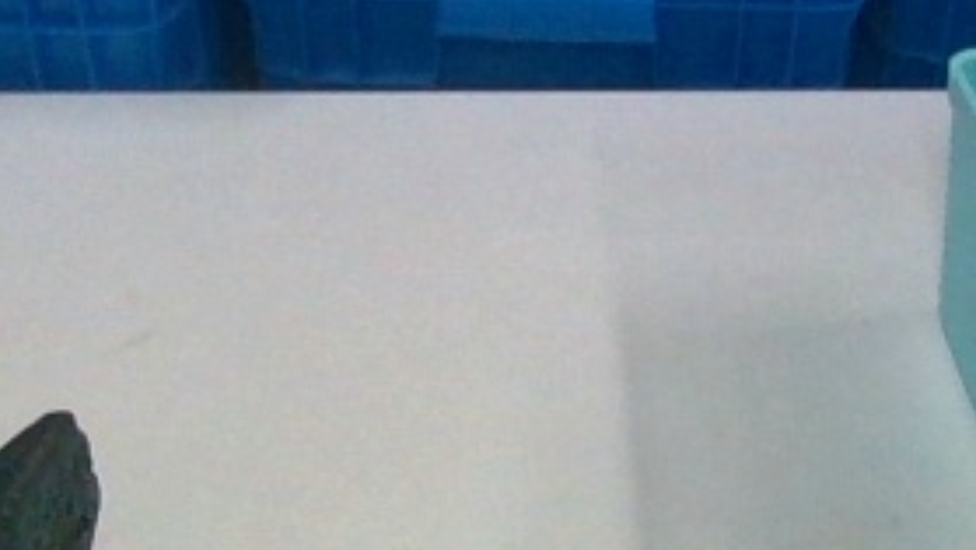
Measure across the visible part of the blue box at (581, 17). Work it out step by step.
True size ≈ 28.9 cm
Opposite edges: (250, 5), (851, 28)
Size in pixels = sqrt((851 - 250)^2 + (28 - 5)^2) = 601 px
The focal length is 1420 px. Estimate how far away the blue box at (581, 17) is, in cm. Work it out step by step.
Depth = focal length * true size / size in pixels = 1420 * 28.9 / 601 = 68.3 cm
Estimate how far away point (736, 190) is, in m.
0.57
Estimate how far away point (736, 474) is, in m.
0.43
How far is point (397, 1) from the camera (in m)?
0.68
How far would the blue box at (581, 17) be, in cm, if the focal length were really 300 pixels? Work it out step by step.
Depth = focal length * true size / size in pixels = 300 * 28.9 / 601 = 14.4 cm
